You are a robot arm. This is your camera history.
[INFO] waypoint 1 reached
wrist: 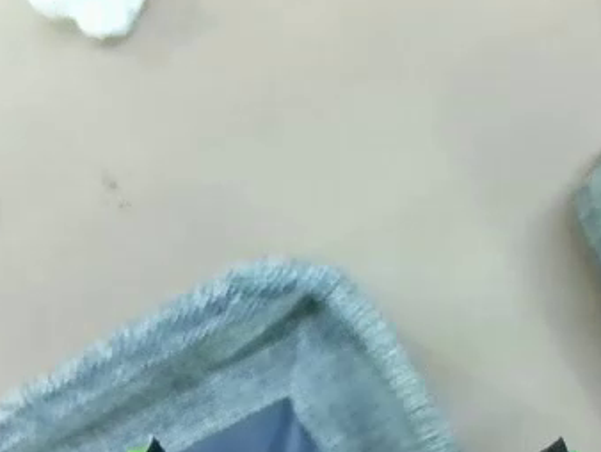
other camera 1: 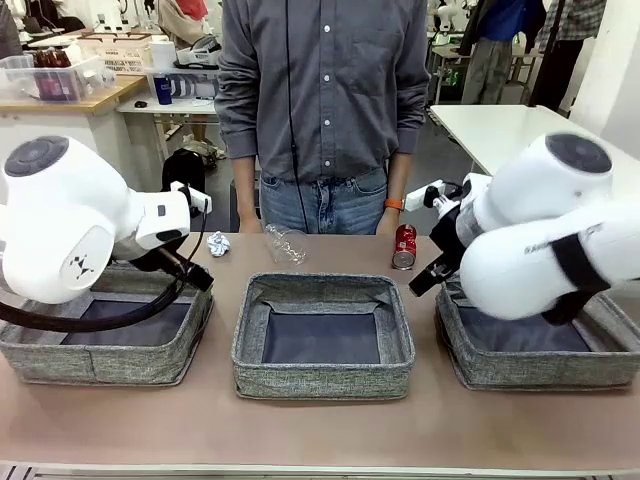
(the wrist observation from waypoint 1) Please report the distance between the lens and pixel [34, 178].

In camera coordinates, pixel [34, 178] has a depth of 275 mm.

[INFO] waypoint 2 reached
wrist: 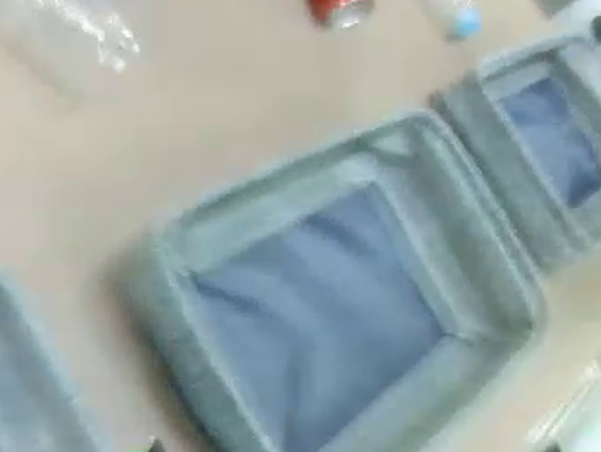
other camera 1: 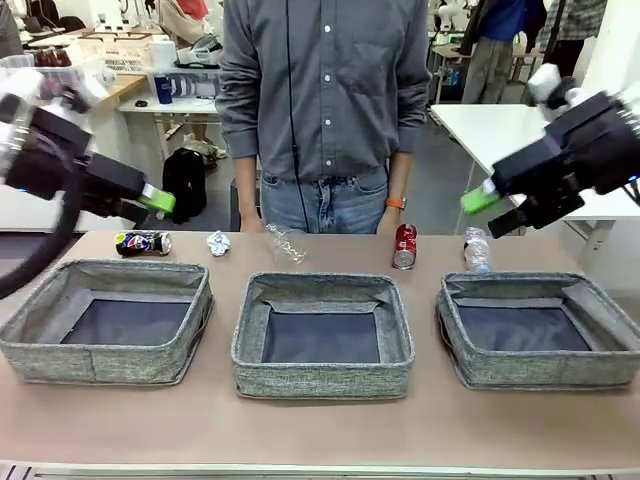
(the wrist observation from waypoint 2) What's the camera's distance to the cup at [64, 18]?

The range from the camera to the cup at [64, 18] is 482 mm.

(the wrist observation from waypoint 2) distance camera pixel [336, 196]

The distance from the camera to pixel [336, 196] is 538 mm.

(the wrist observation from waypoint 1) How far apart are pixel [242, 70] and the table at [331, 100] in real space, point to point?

The actual distance between pixel [242, 70] and the table at [331, 100] is close to 41 mm.

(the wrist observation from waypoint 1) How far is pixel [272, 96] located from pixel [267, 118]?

Between pixel [272, 96] and pixel [267, 118], the distance is 10 mm.

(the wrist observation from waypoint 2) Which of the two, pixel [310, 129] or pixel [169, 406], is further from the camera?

Of the pair pixel [310, 129] and pixel [169, 406], the one farther out is pixel [310, 129].

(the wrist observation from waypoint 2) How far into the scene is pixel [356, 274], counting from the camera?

Pixel [356, 274] has a depth from the camera of 521 mm.

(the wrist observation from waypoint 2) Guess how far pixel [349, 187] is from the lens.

The image puts pixel [349, 187] at a depth of 549 mm.

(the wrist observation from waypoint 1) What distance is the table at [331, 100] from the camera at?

The camera sees the table at [331, 100] at a depth of 258 mm.

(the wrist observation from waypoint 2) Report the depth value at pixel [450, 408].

The range from the camera to pixel [450, 408] is 475 mm.

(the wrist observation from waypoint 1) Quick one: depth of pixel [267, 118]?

Seen from the camera, pixel [267, 118] lies at a depth of 261 mm.

